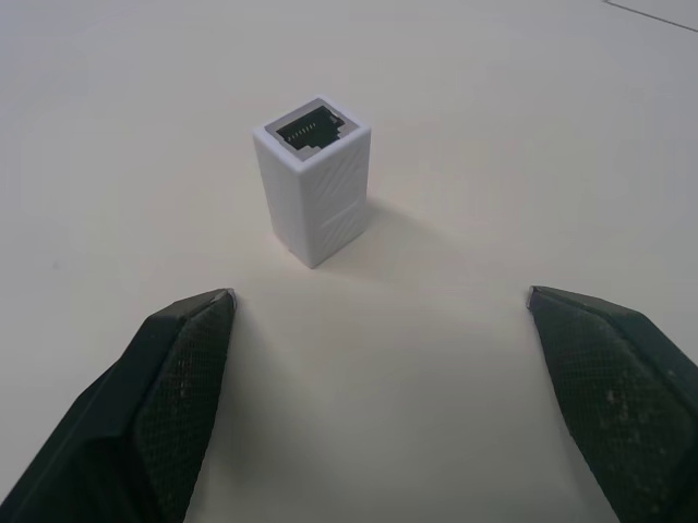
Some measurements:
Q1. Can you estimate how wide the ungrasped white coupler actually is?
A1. 0.024 metres

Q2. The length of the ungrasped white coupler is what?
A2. 0.037 metres

